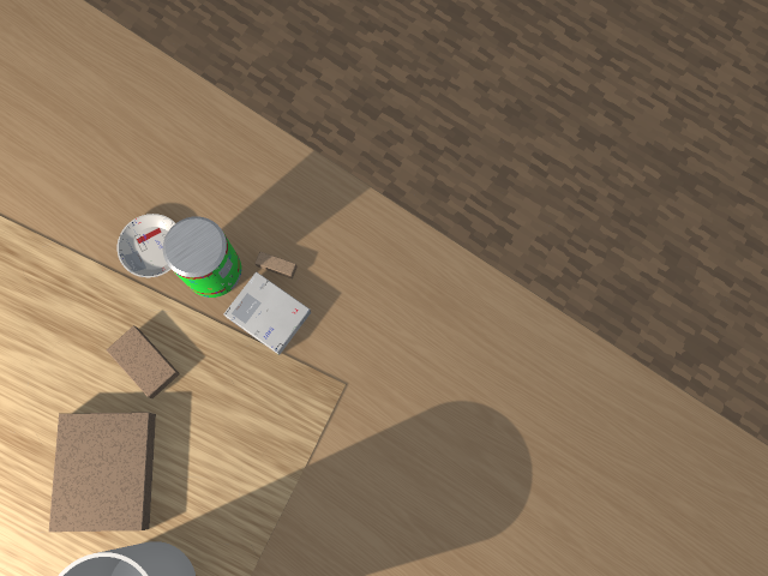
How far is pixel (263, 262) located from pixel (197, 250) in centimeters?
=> 11.3
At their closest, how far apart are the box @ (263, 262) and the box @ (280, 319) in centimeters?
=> 1.1
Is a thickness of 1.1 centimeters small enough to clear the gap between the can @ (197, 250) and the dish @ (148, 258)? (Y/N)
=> N
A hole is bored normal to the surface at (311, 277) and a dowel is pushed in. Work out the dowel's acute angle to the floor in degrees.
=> 90
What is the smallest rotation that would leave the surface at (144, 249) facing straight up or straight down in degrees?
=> 0
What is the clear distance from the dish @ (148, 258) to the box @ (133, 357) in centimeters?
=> 6.4
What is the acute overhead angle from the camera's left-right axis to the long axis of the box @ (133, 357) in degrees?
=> 46
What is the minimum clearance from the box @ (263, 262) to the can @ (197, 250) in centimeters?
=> 1.9
